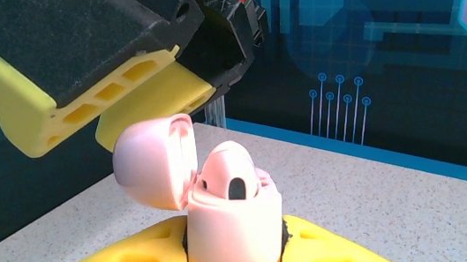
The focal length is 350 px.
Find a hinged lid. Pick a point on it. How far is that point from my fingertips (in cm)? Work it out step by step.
Where the fingertips would meet: pixel (235, 239), depth ~ 9.3 cm
Hinged lid: pixel (153, 163), depth ~ 7.4 cm
Forward = object depth - fingertip depth = 7.4 - 9.3 = -1.9 cm
Right of the fingertips ~ -1.8 cm
Down from the fingertips ~ -2.3 cm
Total distance = sqrt(forward**2 + right**2 + down**2) = sqrt((-1.9)**2 + (-1.8)**2 + (-2.3)**2) = 3.5 cm
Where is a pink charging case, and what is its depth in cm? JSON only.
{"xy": [232, 255], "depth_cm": 7.0}
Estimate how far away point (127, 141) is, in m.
0.08
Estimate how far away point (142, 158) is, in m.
0.07
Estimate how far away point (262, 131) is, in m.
0.80
